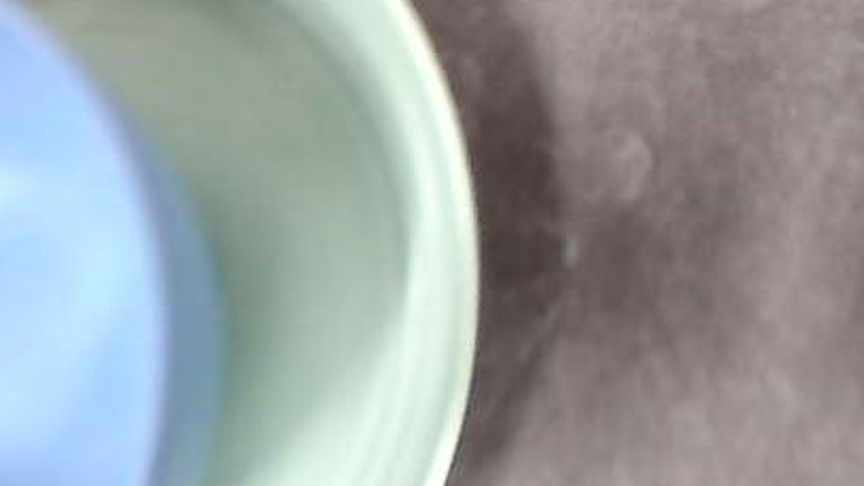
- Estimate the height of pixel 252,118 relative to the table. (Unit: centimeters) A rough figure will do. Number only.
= 0
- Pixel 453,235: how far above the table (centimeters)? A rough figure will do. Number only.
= 2
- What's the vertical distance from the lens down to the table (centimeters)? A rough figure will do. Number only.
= 19
